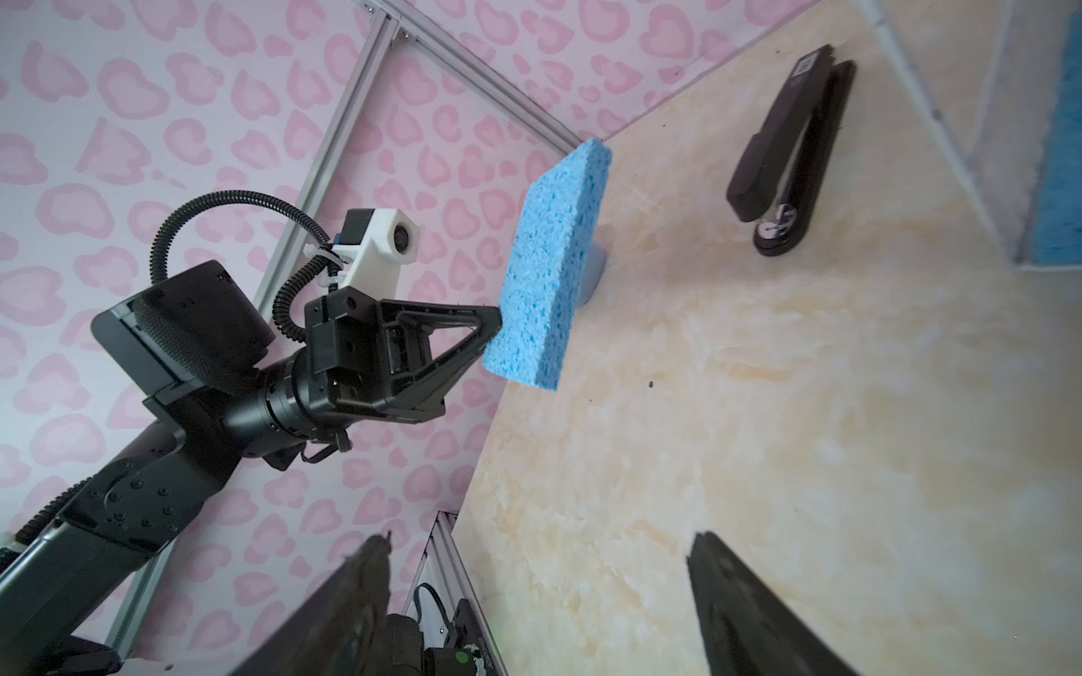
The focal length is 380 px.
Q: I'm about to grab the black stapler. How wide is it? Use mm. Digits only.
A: 66
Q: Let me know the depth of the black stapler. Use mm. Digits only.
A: 290
